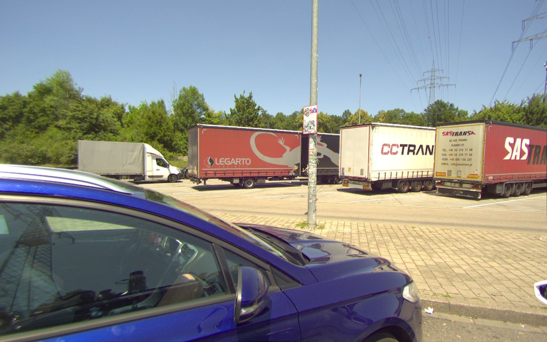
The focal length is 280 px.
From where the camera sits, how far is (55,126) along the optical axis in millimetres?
40427

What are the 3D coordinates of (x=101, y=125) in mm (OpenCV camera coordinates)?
(-23027, -6099, 37197)

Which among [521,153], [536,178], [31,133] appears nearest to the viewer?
[521,153]

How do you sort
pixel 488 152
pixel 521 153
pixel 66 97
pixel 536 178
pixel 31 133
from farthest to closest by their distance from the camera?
1. pixel 66 97
2. pixel 31 133
3. pixel 536 178
4. pixel 521 153
5. pixel 488 152

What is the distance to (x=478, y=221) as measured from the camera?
826 centimetres

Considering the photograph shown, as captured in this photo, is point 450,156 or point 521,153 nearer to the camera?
point 450,156

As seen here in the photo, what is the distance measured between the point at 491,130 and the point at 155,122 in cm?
3562

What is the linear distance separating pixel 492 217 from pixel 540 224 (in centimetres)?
146

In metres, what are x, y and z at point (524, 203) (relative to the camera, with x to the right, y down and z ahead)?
(11.49, 1.35, 12.95)

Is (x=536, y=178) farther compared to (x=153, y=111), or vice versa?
(x=153, y=111)

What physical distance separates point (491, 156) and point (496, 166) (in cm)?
130

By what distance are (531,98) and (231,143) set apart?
4203cm

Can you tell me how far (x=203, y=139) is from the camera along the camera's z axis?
17.4m

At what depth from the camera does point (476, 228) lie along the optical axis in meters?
6.47

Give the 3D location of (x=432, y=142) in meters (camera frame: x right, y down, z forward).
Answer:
(8.94, -1.64, 15.97)

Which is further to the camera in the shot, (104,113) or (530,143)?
(104,113)

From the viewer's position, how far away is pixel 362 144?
16146mm

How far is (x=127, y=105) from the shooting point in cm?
4423

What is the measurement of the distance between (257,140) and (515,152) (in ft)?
50.7

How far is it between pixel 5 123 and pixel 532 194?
5455 centimetres

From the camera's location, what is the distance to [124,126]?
43.1m

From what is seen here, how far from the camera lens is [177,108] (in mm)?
45102

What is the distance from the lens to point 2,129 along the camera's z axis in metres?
36.6
